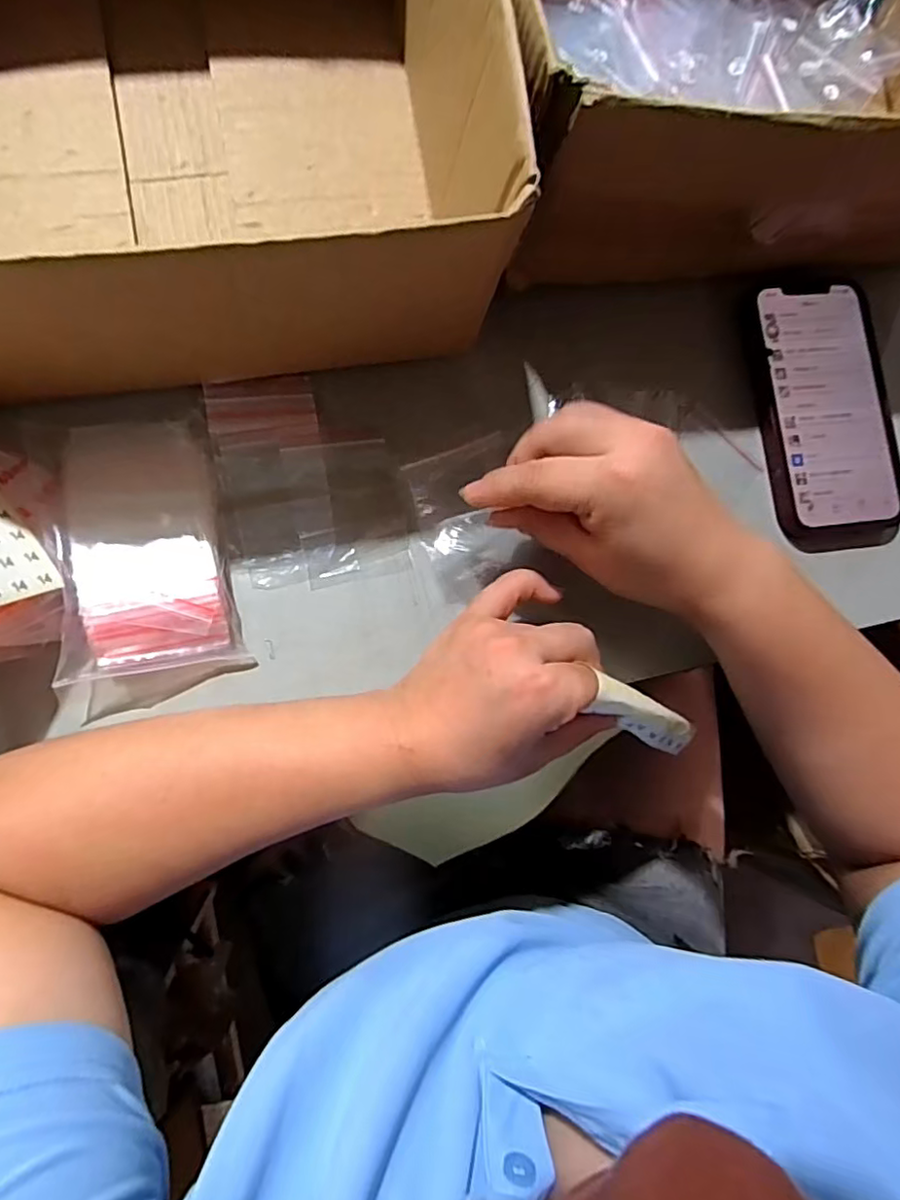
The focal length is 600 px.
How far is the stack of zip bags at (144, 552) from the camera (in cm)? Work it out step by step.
Edge pixels: (155, 421), (155, 673)
Physical size ≈ 12.9 cm
Size in pixels = 673 − 421 = 252 px
Depth = focal length × physical size / size in pixels = 600 × 12.9 / 252 = 30.7 cm
